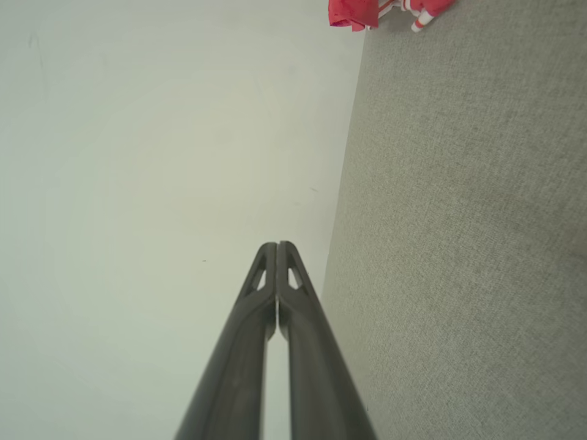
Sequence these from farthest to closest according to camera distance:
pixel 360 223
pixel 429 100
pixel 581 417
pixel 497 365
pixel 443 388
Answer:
pixel 360 223 > pixel 429 100 > pixel 443 388 > pixel 497 365 > pixel 581 417

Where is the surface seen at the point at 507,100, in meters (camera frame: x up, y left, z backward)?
(0.063, -0.112, -0.161)

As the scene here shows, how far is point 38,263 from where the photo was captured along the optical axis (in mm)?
620

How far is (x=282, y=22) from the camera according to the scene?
0.54 metres

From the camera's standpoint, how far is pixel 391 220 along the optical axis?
0.27 m

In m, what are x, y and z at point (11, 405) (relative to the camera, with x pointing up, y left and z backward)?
(-0.470, 0.717, -0.676)

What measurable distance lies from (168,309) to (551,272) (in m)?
0.67

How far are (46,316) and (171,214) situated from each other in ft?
1.36

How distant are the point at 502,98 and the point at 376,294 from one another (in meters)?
0.19

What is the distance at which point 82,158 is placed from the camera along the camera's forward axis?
1.859 ft

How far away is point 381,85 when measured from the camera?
322 mm

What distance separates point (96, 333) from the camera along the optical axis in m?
0.66

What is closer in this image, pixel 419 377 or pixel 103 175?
pixel 419 377

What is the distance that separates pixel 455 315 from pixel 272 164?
495 mm

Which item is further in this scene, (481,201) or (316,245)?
(316,245)

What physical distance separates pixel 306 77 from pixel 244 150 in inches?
7.01

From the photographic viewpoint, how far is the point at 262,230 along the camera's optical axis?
2.193 feet

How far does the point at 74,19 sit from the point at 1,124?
0.23m

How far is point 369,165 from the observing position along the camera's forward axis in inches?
13.21

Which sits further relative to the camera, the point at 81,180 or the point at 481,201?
the point at 81,180

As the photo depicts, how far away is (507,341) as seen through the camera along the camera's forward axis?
0.488ft

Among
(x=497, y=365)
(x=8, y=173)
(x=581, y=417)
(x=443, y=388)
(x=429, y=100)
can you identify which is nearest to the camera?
(x=581, y=417)

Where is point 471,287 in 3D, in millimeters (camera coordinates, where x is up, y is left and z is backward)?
(-40, -104, -173)
